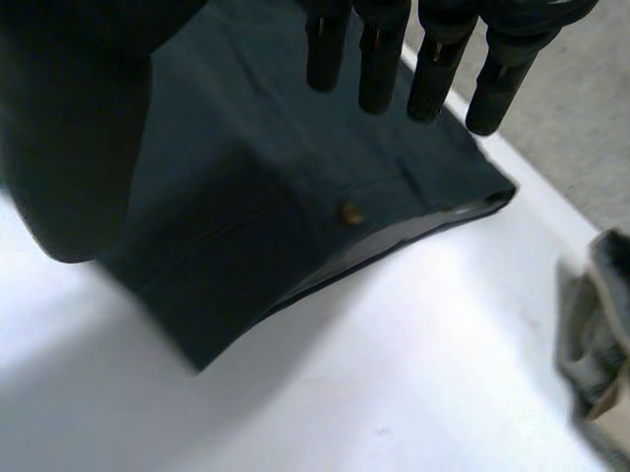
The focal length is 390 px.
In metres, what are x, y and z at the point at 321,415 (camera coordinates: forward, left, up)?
(0.176, -0.004, -0.084)

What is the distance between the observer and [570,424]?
0.263 metres

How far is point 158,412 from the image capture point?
0.145m

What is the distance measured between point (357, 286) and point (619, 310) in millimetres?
204

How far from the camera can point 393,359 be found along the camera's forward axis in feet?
0.717

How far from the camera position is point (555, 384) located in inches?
11.07

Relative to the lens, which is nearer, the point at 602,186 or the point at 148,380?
the point at 148,380

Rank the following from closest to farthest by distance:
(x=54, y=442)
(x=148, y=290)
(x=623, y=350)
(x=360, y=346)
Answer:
(x=54, y=442), (x=148, y=290), (x=360, y=346), (x=623, y=350)

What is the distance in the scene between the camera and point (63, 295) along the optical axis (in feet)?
0.499

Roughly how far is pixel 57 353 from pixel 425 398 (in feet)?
0.586

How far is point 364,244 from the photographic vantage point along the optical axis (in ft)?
0.816

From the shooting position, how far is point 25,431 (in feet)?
0.404

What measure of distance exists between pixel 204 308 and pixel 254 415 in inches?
2.02

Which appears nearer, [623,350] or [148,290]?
[148,290]

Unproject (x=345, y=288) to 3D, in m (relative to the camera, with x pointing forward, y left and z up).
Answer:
(0.233, -0.020, -0.033)

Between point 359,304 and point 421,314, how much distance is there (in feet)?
0.166

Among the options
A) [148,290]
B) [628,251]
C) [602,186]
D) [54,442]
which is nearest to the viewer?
[54,442]

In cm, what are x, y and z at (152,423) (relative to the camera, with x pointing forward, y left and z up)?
(14.2, 5.9, -7.0)

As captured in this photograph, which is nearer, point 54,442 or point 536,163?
point 54,442

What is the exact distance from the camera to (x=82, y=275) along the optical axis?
0.527ft

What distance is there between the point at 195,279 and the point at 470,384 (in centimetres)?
17.7

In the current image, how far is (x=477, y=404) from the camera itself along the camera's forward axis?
231 millimetres

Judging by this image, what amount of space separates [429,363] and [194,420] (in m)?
0.142
